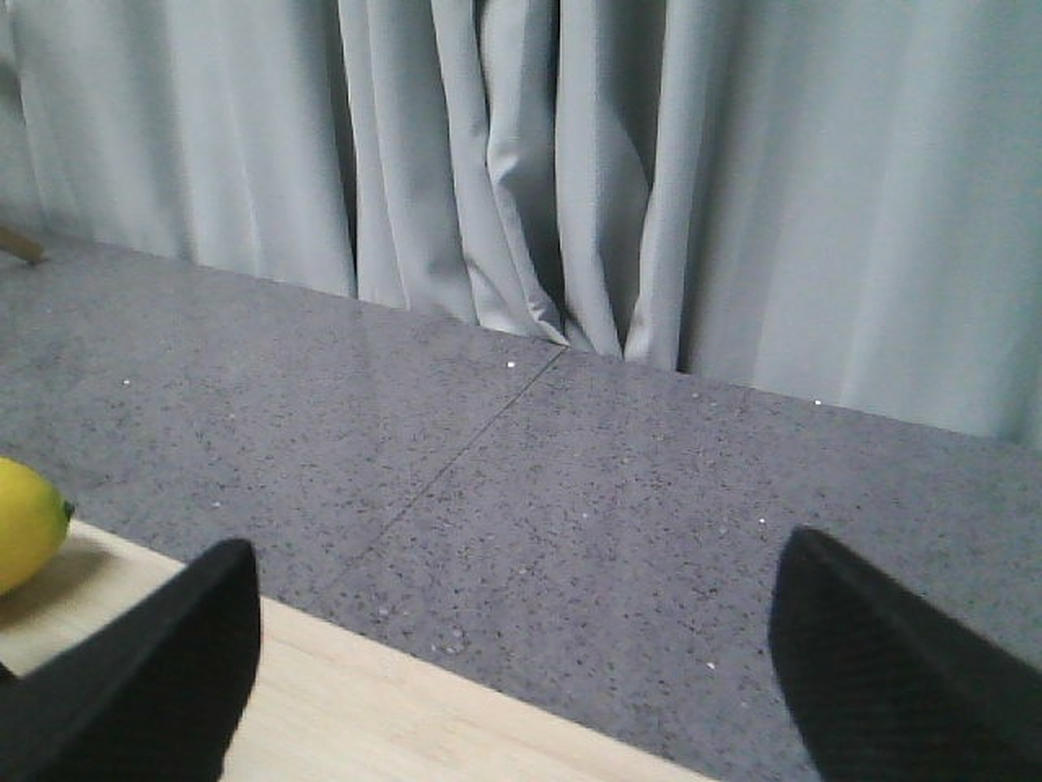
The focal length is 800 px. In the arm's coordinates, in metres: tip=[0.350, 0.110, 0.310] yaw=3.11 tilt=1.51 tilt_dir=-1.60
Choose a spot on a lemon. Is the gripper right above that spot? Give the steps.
Lemon: at (35, 512)
Spot straight below the gripper: below the image
Error right in the image ≈ -0.202 m
Error up in the image ≈ 0.189 m
Image right, in the arm's axes = (cos(yaw), sin(yaw)) = (cos(3.11), sin(3.11)) = (-1.000, 0.032)
Image up, in the arm's axes = (-sin(yaw), cos(yaw)) = (-0.032, -1.000)
Move = error right · image right + error up · image up = -0.202 · (-1.000, 0.032) + 0.189 · (-0.032, -1.000) = (0.196, -0.195) m
Target = tip + move = (0.350, 0.110) + (0.196, -0.195) = (0.546, -0.085) m
Length of the move = √(0.196² + (-0.195)²) = 0.276 m
Lined up (within 0.02 m)? 0.276 ≥ 0.02, so no
